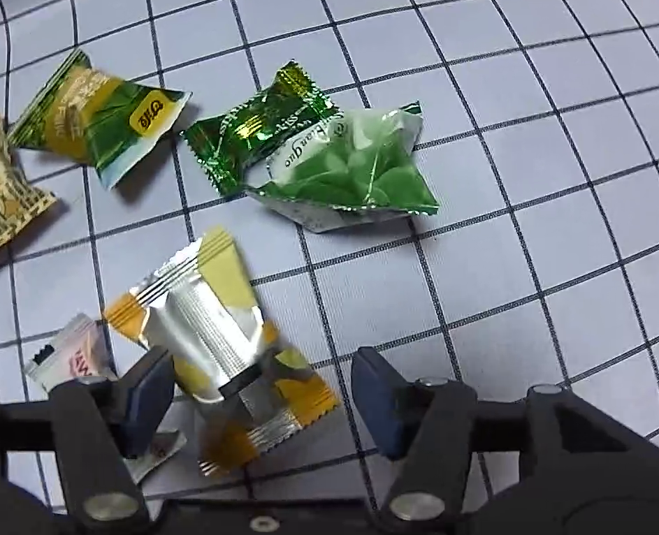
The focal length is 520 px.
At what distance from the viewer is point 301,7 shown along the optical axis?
0.226 m

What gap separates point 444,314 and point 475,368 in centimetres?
2.3

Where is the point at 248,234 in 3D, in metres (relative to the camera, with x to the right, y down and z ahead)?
(-0.031, -0.013, 0.199)

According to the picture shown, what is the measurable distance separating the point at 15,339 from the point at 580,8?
31.5cm

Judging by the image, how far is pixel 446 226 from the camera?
0.655 feet

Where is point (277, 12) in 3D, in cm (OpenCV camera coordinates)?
(-2.3, -12.0, 22.5)

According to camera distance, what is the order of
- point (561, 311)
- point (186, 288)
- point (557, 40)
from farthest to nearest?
1. point (557, 40)
2. point (561, 311)
3. point (186, 288)

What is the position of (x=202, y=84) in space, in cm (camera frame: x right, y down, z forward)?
(-5.6, -8.1, 21.6)

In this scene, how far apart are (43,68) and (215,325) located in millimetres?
175

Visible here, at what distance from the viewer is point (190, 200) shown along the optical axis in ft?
0.666

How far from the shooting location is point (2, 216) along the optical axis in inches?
7.35

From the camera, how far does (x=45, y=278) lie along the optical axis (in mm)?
196

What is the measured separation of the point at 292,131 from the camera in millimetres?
198

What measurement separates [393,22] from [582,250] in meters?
0.132

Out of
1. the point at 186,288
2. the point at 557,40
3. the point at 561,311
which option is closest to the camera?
the point at 186,288

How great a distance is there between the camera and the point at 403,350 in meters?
0.189

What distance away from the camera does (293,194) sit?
6.89 inches

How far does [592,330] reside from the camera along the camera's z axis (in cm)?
18.9

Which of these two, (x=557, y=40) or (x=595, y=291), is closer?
(x=595, y=291)

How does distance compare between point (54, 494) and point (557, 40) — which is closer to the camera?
point (54, 494)

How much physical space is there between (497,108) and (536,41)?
48mm

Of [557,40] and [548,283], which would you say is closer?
[548,283]

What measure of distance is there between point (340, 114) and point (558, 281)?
0.351ft
